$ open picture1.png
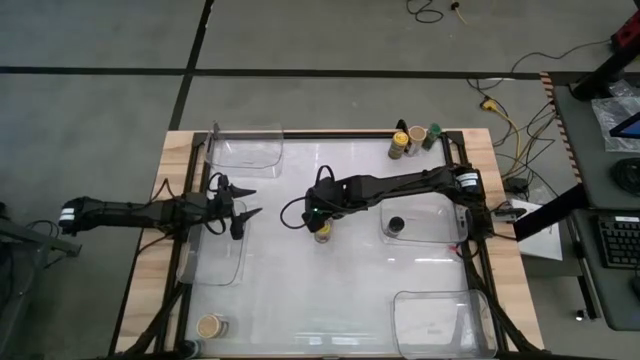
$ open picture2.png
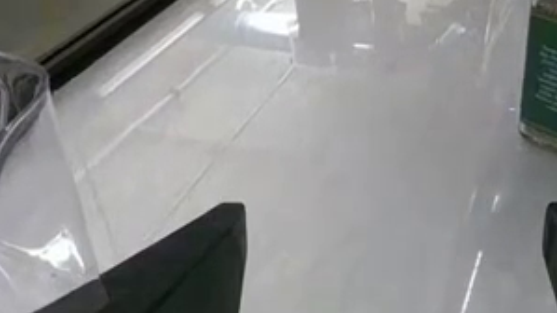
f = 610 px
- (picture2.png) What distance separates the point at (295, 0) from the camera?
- approximately 19.2 in
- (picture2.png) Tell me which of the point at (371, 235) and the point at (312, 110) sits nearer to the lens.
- the point at (371, 235)
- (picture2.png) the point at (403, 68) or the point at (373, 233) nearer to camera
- the point at (373, 233)
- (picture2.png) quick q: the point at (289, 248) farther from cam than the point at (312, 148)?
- no
